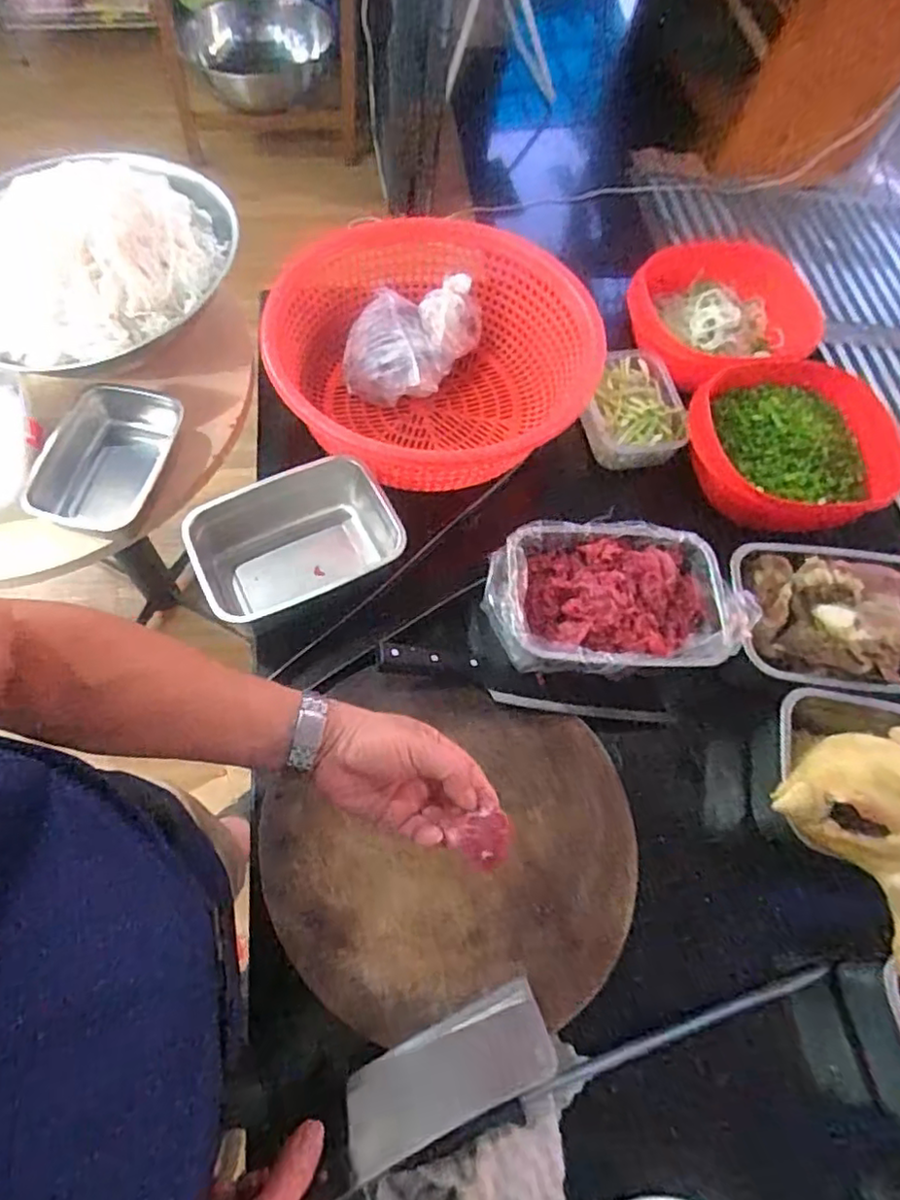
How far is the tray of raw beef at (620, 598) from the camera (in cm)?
66.2
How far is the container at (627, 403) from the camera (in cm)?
81.8
